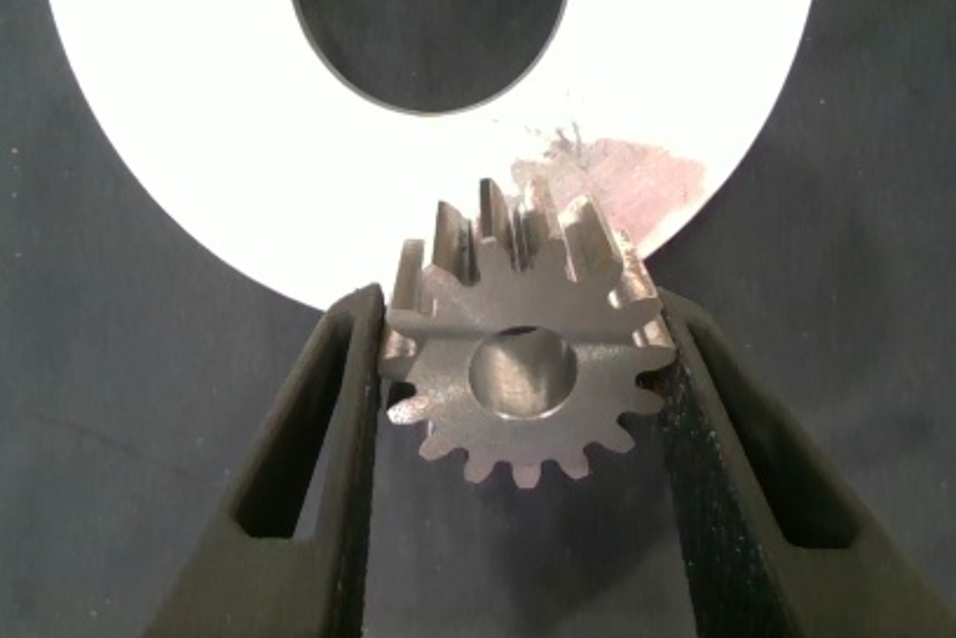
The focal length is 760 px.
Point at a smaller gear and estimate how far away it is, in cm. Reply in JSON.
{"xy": [526, 367], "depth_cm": 11.4}
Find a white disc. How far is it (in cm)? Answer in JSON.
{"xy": [190, 127], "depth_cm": 14.9}
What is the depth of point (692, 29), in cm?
14.1
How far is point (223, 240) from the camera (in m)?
0.158
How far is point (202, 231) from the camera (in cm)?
15.7
